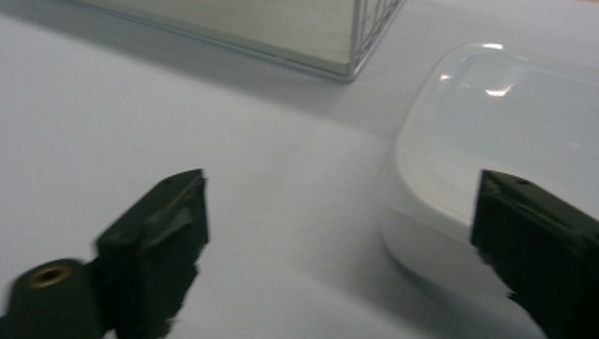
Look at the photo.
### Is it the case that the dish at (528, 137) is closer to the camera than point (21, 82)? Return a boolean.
true

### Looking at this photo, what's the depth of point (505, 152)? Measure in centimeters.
Looks like 20.9 centimeters.

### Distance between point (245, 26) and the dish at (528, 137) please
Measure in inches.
roughly 9.0 inches

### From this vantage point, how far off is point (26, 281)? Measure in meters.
About 0.060 meters from the camera.

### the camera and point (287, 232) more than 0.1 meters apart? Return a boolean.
true

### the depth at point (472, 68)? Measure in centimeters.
25.9 centimeters.

